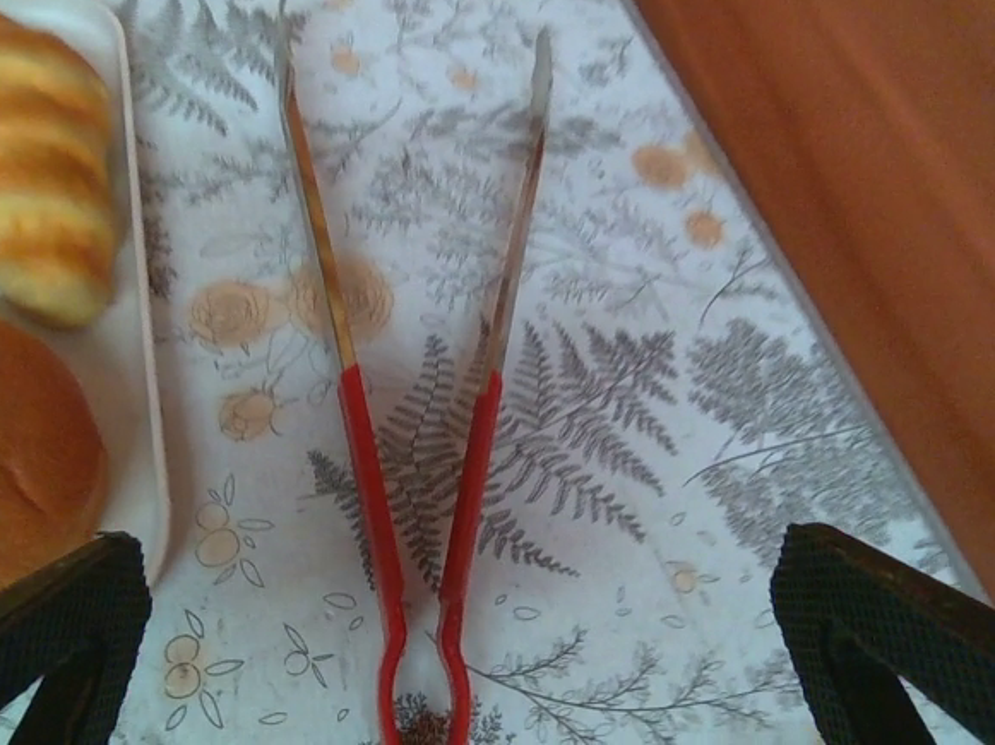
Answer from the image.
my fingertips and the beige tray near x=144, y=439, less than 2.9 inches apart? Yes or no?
no
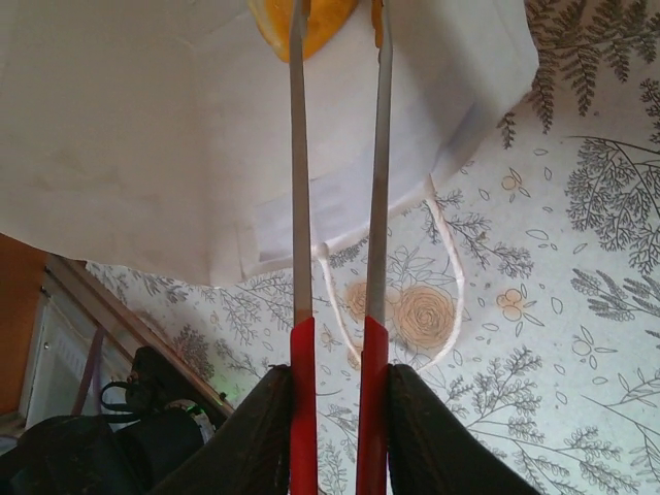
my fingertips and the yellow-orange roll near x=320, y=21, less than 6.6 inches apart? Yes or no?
no
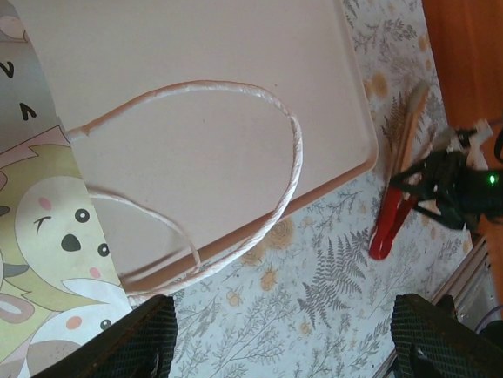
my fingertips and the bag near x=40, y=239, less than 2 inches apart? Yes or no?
no
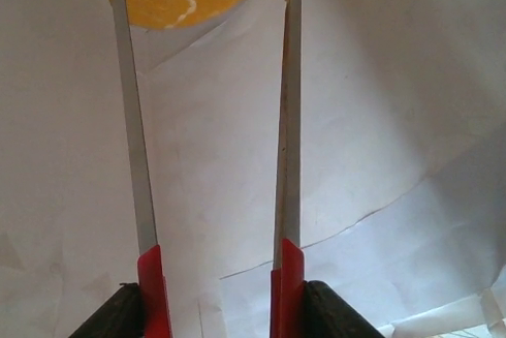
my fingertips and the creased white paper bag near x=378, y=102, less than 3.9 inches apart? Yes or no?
no
